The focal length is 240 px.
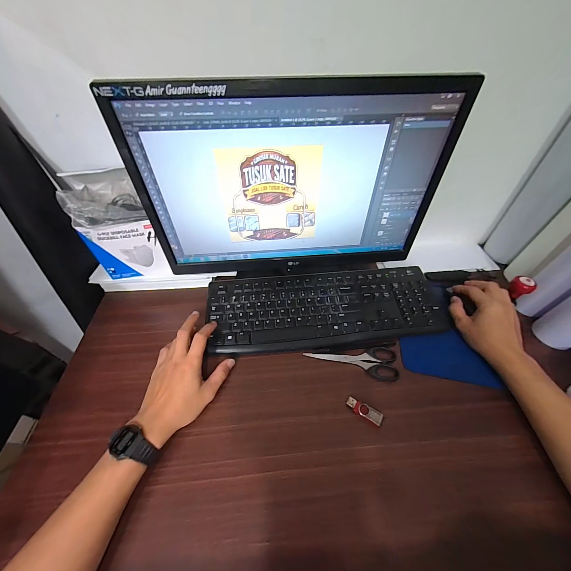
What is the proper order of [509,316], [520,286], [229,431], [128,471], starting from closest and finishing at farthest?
1. [128,471]
2. [229,431]
3. [509,316]
4. [520,286]

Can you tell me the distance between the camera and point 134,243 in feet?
1.389

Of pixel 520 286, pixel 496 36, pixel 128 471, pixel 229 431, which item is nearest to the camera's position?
pixel 128 471

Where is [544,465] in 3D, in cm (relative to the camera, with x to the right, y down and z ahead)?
(33.7, 23.5, 31.5)

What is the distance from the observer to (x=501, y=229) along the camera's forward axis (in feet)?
1.820

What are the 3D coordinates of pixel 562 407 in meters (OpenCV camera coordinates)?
(0.364, 0.160, 0.318)

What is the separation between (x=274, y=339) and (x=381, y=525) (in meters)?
0.270

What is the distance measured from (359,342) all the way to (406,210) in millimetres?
235

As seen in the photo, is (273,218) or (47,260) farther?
(47,260)

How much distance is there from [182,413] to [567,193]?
725mm

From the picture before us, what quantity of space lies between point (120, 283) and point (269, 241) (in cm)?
32.6

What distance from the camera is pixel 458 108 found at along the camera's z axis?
0.298 meters

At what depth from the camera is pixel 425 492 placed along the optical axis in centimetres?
30.8

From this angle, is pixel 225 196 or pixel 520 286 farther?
pixel 520 286

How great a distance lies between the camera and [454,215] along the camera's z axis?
25.83 inches

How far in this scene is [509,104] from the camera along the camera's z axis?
50.7 centimetres

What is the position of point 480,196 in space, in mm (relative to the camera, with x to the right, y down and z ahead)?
(473, -216, 587)

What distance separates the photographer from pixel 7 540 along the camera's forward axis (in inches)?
10.90

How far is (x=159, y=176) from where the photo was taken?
12.83 inches

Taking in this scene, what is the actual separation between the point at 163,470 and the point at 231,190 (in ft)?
1.263

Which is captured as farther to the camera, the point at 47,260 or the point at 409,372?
the point at 47,260

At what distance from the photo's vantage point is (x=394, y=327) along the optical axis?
44.0 cm

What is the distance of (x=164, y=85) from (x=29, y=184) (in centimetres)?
31.7
